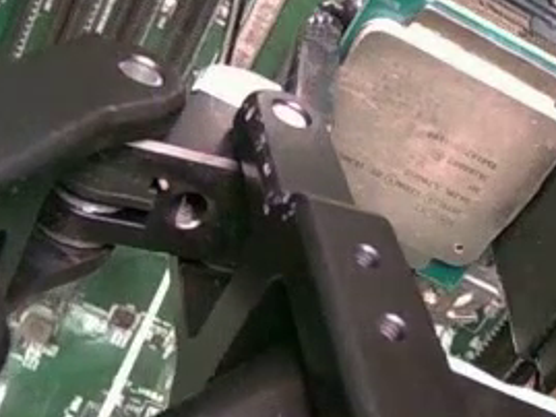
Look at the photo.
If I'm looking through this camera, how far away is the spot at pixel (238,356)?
9.7 cm
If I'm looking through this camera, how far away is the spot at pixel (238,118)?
11.5 cm
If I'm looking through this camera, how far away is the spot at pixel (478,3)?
14.6 cm
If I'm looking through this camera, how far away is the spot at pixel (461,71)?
13.4 cm
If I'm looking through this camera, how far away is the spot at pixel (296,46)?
14.4 cm
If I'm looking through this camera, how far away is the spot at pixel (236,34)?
15.7 cm
